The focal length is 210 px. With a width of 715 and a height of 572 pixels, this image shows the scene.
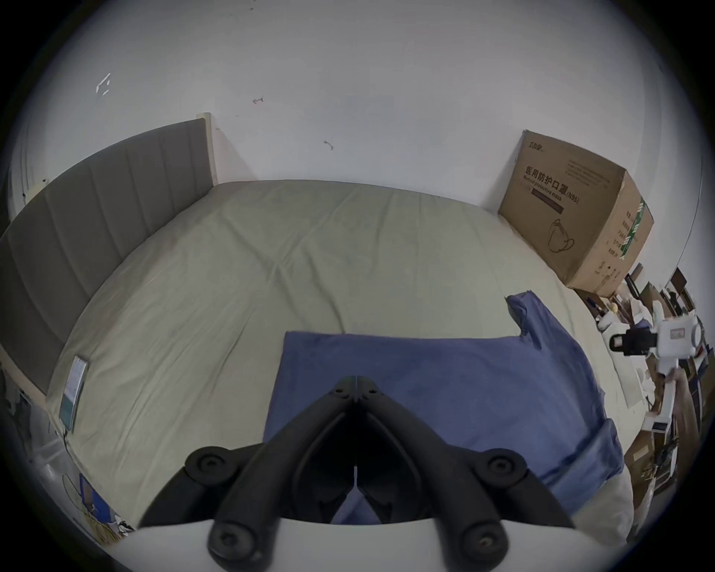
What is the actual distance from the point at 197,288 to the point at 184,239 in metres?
0.251

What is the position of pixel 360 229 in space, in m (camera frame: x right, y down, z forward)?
(0.006, -0.151, 0.551)

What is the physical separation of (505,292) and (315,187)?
0.767 m

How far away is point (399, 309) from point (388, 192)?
643mm

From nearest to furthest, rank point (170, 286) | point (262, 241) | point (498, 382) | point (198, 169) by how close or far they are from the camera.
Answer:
point (498, 382) → point (170, 286) → point (262, 241) → point (198, 169)

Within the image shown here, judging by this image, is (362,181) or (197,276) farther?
(362,181)

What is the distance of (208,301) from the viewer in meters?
0.323

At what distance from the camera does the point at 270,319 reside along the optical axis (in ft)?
1.032

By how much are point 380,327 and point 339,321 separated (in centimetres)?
6.5

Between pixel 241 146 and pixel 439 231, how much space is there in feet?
3.135

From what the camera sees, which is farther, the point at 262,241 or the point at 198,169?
the point at 198,169

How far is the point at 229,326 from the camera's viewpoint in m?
0.293

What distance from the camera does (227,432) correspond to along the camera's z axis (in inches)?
7.19

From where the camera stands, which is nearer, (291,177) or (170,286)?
(170,286)

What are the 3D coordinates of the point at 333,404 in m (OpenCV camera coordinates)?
(-0.010, 0.047, 0.077)

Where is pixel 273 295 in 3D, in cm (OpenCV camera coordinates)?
(-14.7, 1.5, 35.1)

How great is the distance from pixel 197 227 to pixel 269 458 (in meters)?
0.694

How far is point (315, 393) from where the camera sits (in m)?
0.237

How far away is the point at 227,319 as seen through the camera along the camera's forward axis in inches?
11.88

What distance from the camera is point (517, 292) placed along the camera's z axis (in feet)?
1.443

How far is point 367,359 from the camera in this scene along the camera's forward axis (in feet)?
0.913

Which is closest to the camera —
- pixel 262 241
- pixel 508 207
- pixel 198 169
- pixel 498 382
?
pixel 498 382

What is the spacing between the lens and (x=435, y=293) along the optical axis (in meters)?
0.401
